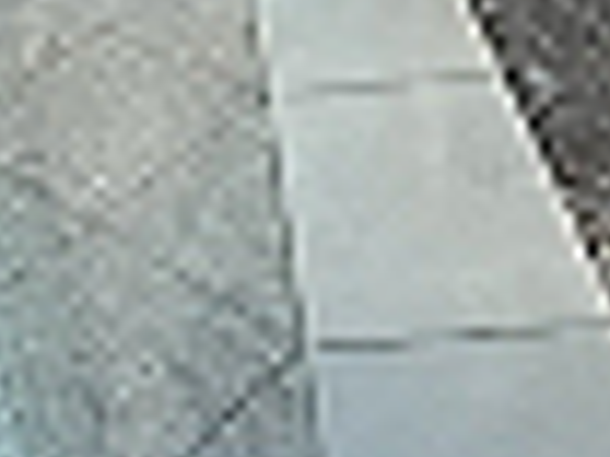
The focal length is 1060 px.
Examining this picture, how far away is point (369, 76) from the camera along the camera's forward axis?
2041mm

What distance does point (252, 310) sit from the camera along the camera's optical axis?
157.0 centimetres

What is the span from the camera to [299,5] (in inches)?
89.35

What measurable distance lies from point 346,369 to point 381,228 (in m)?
0.30

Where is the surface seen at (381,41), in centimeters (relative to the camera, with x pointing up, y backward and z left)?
(37.8, -213.9, -15.0)

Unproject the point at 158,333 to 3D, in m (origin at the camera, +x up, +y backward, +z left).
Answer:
(-0.153, -1.534, 0.214)

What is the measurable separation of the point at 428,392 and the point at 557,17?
1.12 metres

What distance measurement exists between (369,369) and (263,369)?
5.68 inches

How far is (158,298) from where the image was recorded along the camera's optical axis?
1585mm

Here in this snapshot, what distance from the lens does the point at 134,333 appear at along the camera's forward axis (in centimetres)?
153.3

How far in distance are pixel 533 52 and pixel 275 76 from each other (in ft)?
1.71

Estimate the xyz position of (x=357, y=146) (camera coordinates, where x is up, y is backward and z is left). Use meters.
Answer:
(0.144, -1.854, -0.088)

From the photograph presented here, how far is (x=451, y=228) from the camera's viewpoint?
1.69 meters

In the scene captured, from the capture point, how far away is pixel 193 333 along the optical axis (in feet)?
5.05

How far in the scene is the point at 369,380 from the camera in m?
1.45

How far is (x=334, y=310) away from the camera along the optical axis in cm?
155.7

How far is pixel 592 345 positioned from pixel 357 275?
0.34 metres

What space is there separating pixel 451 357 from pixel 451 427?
0.12m
